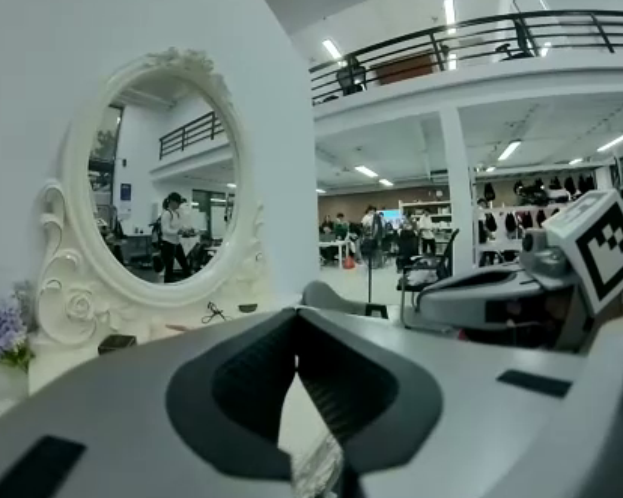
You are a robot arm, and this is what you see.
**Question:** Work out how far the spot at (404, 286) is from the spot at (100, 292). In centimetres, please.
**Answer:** Approximately 236.1 centimetres.

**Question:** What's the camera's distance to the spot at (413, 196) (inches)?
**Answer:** Approximately 204.7 inches.

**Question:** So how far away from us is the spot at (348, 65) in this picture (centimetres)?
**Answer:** Approximately 282.3 centimetres.

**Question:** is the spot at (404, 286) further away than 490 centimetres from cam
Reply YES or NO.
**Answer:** NO.

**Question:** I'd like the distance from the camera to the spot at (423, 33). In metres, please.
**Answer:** Approximately 2.159 metres.

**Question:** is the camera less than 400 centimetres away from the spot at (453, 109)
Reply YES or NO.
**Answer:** YES.

